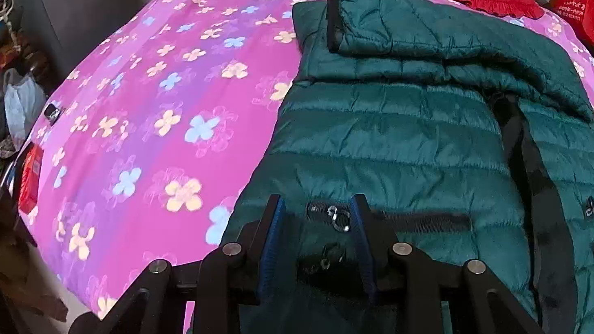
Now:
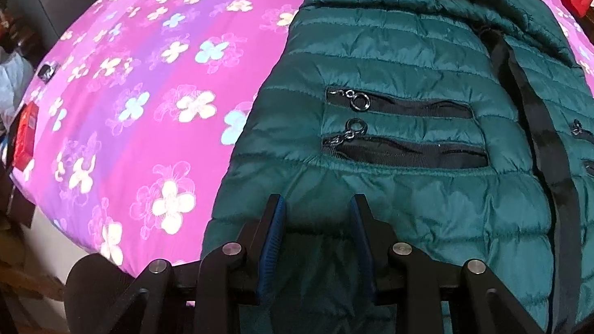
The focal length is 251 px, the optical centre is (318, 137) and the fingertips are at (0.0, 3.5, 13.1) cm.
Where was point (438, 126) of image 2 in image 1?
[428, 245]
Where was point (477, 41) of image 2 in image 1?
[488, 117]
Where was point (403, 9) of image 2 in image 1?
[407, 82]
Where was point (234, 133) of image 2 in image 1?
[218, 231]
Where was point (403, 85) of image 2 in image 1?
[395, 192]
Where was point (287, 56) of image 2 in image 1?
[271, 155]
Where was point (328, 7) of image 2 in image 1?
[323, 82]
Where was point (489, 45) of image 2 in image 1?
[501, 119]
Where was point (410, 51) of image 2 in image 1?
[409, 145]
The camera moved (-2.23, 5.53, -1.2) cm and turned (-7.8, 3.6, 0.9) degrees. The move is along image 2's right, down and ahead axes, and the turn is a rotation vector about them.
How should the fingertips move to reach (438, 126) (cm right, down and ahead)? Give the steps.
Match in image 1: (428, 245)
Lens distortion: too large to triangulate
Estimated depth ≈ 16.0 cm
Right of the camera ≈ 8.3 cm
Down from the camera ≈ -0.8 cm
From the fingertips = (right, down, depth) - fingertips = (8.3, -0.8, 16.0) - (0.0, 3.5, 13.1) = (8.3, -4.3, 2.9) cm
If I closed now, would that point be between the fingertips? no
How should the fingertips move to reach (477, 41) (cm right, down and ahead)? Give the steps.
Match in image 1: (488, 117)
Lens distortion: too large to triangulate
Estimated depth ≈ 22.4 cm
Right of the camera ≈ 17.6 cm
Down from the camera ≈ -10.6 cm
From the fingertips = (right, down, depth) - fingertips = (17.6, -10.6, 22.4) - (0.0, 3.5, 13.1) = (17.6, -14.1, 9.3) cm
If I closed now, would that point be between the fingertips? no
